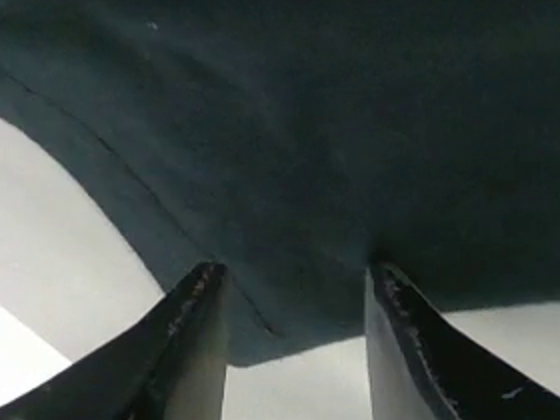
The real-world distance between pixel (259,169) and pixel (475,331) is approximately 5.3 centimetres.
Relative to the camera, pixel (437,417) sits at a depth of 7.8 centimetres.
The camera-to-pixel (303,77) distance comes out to 10.9 centimetres.
